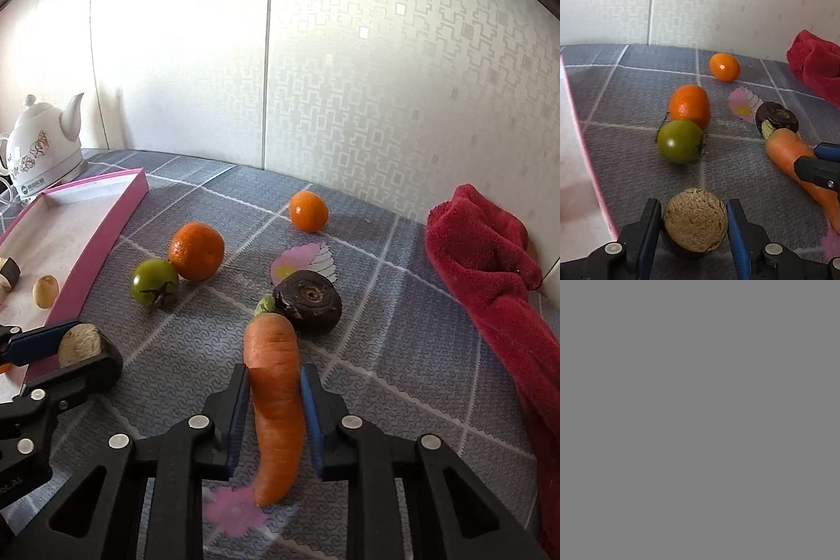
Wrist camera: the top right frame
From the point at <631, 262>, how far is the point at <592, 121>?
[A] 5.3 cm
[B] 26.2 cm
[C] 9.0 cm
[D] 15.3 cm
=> [D]
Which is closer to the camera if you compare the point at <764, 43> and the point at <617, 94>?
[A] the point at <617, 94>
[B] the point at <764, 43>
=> [A]
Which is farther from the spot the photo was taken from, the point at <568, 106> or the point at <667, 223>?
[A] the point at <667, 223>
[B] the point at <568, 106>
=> [B]
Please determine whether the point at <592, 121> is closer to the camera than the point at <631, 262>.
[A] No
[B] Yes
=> [A]
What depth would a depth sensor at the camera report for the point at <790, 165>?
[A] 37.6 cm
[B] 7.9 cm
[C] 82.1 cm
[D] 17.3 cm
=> [D]
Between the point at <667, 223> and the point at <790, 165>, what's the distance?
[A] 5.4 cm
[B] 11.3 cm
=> [B]
